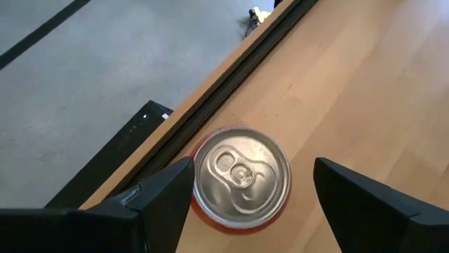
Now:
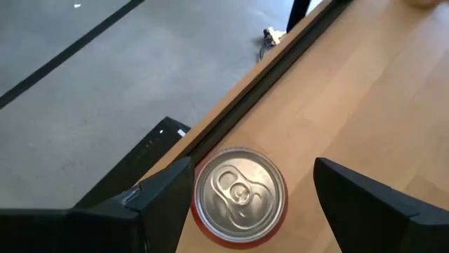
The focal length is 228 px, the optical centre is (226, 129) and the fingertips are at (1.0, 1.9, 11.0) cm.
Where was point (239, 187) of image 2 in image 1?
[240, 168]
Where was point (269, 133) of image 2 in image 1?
[258, 112]
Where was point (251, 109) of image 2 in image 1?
[237, 89]
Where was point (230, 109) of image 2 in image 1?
[214, 90]
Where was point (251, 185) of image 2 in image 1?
[253, 166]
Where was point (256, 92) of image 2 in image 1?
[241, 71]
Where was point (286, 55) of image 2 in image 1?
[271, 34]
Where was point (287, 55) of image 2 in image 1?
[272, 33]
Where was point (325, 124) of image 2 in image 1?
[315, 101]
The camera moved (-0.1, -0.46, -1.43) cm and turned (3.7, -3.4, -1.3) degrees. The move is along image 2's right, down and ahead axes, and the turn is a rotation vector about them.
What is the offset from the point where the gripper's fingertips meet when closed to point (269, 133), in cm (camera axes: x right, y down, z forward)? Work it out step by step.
Match in image 1: (258, 112)
Lens distortion: small
Corrected for the turn = (258, 112) rotated by (-3.7, 3.4, 1.3) degrees = (272, 128)
Parallax in y = 128 - 133 = -5 px, too small to triangulate
Depth by eye ~ 26.8 cm
Right of the camera = (x - centre x) * depth / focal length = (269 - 226) * 26.8 / 228 = 5.1 cm
Down from the camera = (y - centre y) * depth / focal length = (133 - 129) * 26.8 / 228 = 0.5 cm
Offset = (right, down, depth) - fingertips = (5.1, 0.5, 26.8) - (1.0, 1.9, 11.0) = (4.1, -1.4, 15.8) cm
Would closing now pinch that exact spot? no
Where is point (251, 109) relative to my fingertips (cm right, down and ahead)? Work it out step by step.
Match in image 1: (237, 89)
Lens distortion: small
Corrected for the turn = (237, 89) rotated by (-3.7, 3.4, 1.3) degrees = (251, 104)
Parallax in y = 104 - 109 = -5 px, too small to triangulate
Depth by eye ~ 27.8 cm
Right of the camera = (x - centre x) * depth / focal length = (251 - 226) * 27.8 / 228 = 3.0 cm
Down from the camera = (y - centre y) * depth / focal length = (109 - 129) * 27.8 / 228 = -2.4 cm
Offset = (right, down, depth) - fingertips = (3.0, -2.4, 27.8) - (1.0, 1.9, 11.0) = (2.0, -4.3, 16.8) cm
Would closing now pinch that exact spot? no
